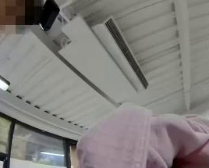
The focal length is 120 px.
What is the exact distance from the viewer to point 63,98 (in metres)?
2.743

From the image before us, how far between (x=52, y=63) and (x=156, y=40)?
174.2 centimetres

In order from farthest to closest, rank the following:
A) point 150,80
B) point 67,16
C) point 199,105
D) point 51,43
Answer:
1. point 199,105
2. point 150,80
3. point 51,43
4. point 67,16

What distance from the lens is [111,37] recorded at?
4.595ft

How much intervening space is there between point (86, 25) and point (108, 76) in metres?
0.811

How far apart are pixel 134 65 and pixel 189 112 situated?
3.282m

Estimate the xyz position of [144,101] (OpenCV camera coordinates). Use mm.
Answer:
(1063, 463, 3053)

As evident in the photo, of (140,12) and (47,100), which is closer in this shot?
(140,12)

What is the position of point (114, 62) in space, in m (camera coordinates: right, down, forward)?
(0.129, -0.297, 1.701)

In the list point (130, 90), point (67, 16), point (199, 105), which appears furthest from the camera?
point (199, 105)

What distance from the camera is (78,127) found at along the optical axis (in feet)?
12.141

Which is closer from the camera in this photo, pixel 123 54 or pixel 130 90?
pixel 123 54

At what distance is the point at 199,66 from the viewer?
2.147 meters

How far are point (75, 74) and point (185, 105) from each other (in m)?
3.617

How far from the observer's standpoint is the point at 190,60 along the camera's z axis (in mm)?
2049

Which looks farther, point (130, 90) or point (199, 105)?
point (199, 105)

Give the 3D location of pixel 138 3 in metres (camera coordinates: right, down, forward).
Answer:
(0.362, -1.075, 1.398)

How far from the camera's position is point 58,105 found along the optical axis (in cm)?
289.1

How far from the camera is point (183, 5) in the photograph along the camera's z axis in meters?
1.158

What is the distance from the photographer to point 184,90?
274.9cm

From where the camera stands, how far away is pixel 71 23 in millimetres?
1284

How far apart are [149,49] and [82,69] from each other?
1130mm

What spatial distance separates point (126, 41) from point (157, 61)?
3.013 feet
